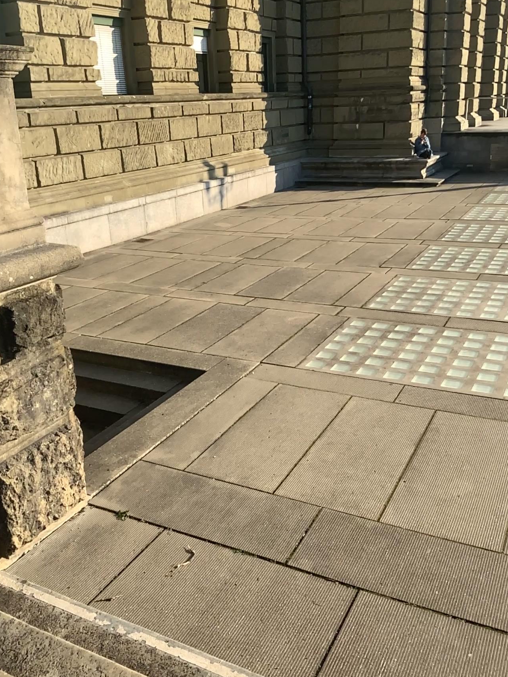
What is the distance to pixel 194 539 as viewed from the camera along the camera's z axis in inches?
154

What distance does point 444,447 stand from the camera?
4708 mm

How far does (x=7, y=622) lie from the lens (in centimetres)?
301

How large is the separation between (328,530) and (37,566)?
68.5 inches

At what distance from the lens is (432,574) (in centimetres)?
354

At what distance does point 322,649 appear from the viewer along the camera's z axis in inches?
121

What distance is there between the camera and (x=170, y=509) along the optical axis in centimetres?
423

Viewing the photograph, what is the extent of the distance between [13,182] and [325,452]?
2831 millimetres

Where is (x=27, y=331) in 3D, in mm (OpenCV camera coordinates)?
(-1274, -42, 3570)

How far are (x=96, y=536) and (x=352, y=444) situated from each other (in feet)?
6.47

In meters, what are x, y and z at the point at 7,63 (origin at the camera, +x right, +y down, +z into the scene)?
(-1.29, -1.44, 3.30)

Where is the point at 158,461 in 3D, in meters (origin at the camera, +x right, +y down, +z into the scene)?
(-0.72, 0.94, 4.83)

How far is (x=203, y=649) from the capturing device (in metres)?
3.12

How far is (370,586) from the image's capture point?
3479 mm

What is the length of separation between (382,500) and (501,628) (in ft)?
3.76

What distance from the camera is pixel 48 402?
12.5 feet
